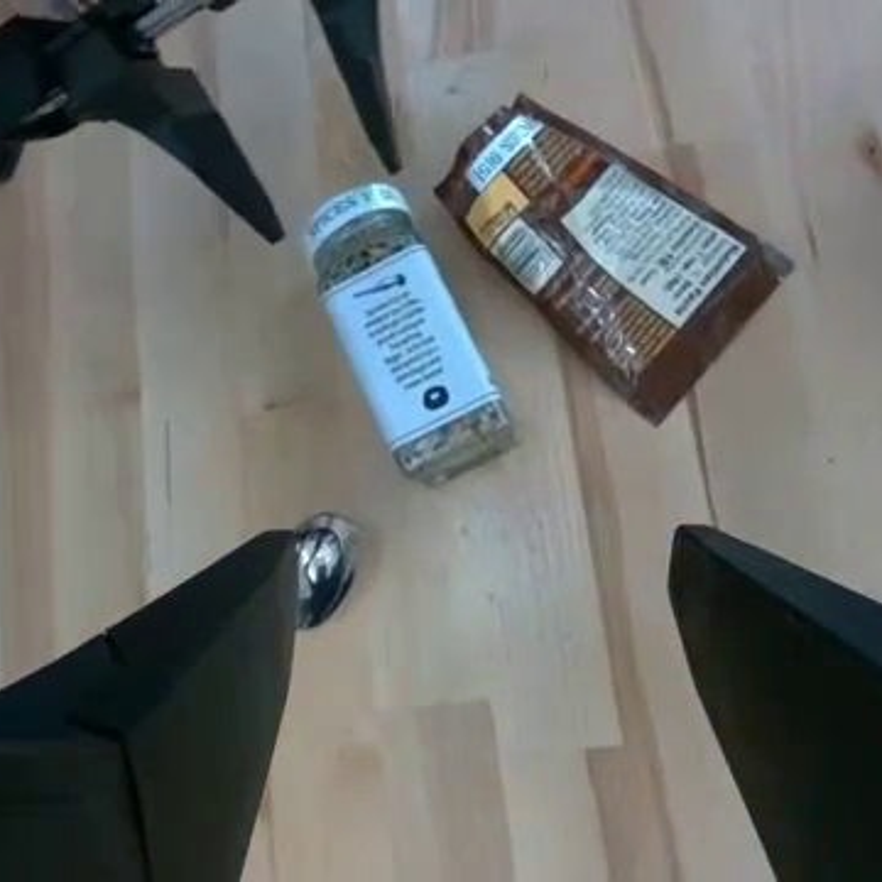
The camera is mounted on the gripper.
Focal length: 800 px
Input: What forward advance puts the fingertips level with the brown packet, in metres?
Output: 0.207
Input: From the wrist cam's point of view, where is the brown packet relative to the gripper's aim, horizontally and vertically, in metres?
Output: right by 0.071 and up by 0.007
